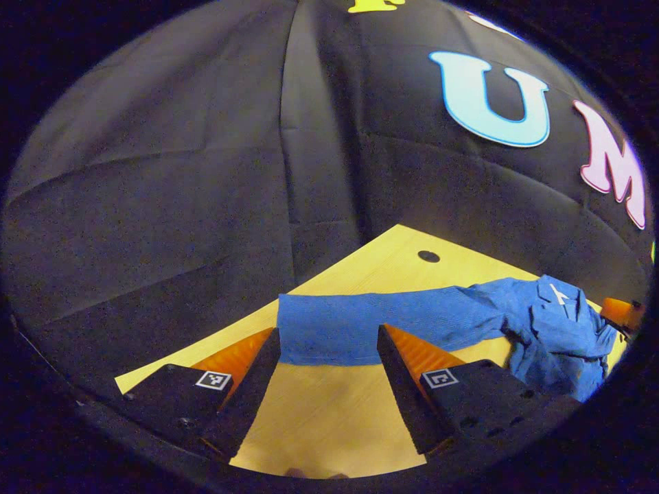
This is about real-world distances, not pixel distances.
Pixel (394, 282) to pixel (267, 116), how far?

0.589 m

Would you say pixel (394, 282) or pixel (447, 200) is farther from the camera?

pixel (447, 200)

Looking at this photo, what's the depth of pixel (392, 253)?

0.481 m

